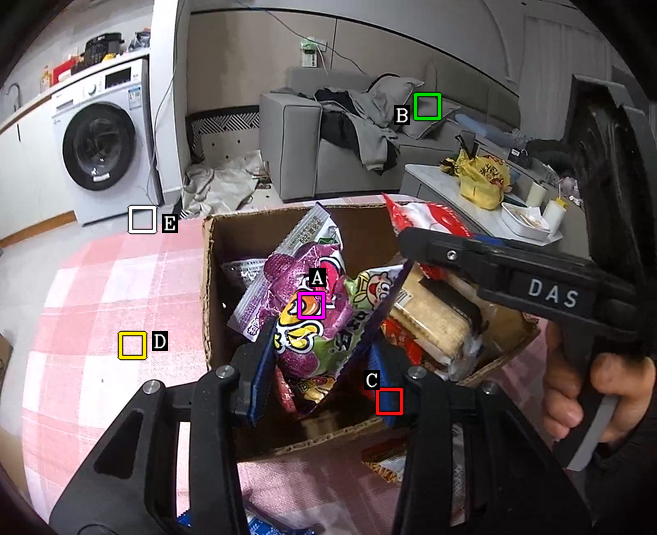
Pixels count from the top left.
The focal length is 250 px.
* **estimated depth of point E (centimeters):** 112.6
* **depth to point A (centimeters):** 10.0
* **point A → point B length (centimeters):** 190.4
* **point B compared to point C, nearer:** point C
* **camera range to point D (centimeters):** 19.1
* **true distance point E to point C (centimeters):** 146.9
